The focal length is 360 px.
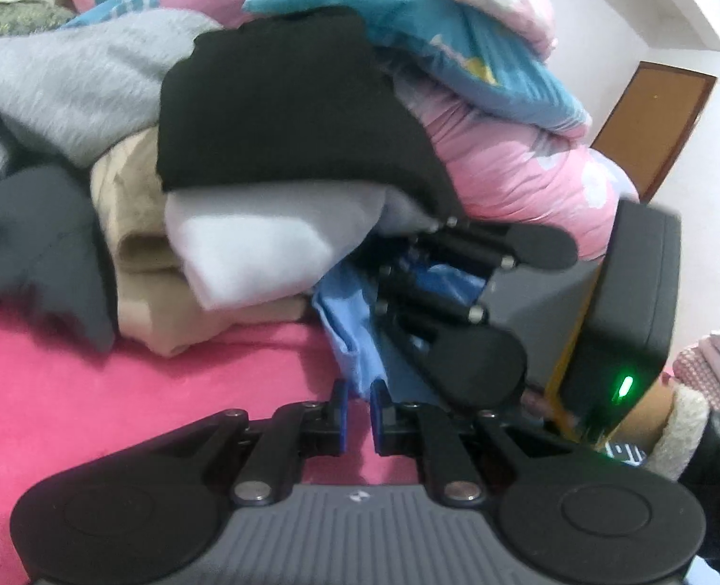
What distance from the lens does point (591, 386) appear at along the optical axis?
0.109 meters

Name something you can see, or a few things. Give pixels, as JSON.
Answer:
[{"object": "pale folded garment", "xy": [256, 251]}, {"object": "blue cloth", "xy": [350, 331]}, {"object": "dark grey garment", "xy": [42, 246]}]

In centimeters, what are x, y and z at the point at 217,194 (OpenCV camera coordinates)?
(-5.0, -3.5, 11.5)

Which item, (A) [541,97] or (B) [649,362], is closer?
(B) [649,362]

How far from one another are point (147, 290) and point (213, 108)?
77 mm

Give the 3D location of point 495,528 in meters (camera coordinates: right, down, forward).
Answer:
(0.023, 0.040, 0.047)

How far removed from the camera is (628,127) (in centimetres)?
171.1

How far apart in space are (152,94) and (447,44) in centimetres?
26.9

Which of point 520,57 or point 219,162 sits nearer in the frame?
point 219,162

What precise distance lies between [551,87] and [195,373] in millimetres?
498

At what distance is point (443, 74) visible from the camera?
1.028ft

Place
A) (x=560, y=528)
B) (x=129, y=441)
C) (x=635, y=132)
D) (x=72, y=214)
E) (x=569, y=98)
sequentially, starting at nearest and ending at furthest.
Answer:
(x=560, y=528) → (x=129, y=441) → (x=72, y=214) → (x=569, y=98) → (x=635, y=132)

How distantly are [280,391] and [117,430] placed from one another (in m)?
0.080

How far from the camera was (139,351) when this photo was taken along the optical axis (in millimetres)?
136

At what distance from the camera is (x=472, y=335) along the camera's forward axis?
166 millimetres

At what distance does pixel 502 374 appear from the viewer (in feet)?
0.494

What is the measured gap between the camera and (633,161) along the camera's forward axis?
1.649 metres

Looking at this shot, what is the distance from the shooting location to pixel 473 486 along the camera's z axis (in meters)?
0.060
